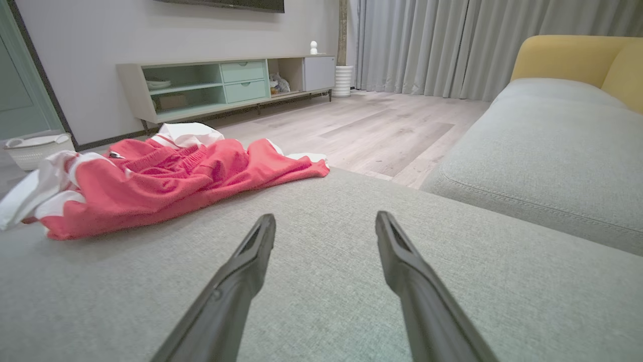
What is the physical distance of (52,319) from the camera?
0.170 meters

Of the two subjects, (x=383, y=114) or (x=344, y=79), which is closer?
(x=383, y=114)

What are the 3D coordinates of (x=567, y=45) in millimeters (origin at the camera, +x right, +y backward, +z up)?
(1871, -1778, 1191)

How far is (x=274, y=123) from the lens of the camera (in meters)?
2.125

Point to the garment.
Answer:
[165, 181]

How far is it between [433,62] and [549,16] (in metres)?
1.166

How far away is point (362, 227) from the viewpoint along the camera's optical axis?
242mm

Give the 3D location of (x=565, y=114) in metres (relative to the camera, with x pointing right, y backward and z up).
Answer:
(0.731, -0.715, 0.261)

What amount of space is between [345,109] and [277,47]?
963 mm

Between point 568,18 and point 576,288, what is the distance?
3550mm

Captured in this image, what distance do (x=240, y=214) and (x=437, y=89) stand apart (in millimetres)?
3631

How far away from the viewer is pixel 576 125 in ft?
2.007

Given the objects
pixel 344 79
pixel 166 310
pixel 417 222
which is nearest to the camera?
pixel 166 310

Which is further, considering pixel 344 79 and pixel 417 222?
pixel 344 79

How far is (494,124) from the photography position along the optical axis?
683 mm

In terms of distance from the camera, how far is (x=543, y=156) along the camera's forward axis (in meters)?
0.446

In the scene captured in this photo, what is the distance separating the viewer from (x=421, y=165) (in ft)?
4.273

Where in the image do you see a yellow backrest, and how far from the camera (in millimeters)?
(567,56), 1791 millimeters

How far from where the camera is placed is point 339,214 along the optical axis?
0.863 feet
